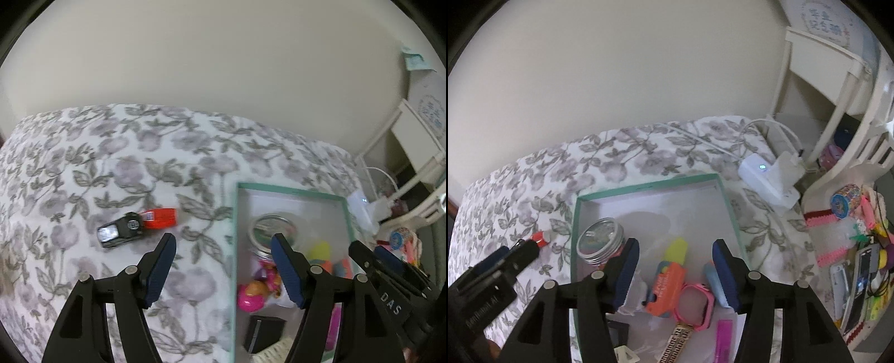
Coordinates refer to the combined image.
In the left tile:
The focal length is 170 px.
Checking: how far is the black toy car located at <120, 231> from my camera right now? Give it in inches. 7.0 in.
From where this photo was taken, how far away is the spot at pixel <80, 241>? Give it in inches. 7.2 in.
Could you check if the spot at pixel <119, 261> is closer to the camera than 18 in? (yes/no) yes
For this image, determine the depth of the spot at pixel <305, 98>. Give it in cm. Maybe 33.3 cm.
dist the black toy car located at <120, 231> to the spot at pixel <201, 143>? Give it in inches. Approximately 8.3 in.
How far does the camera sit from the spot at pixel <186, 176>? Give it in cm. About 26.6 cm from the camera.
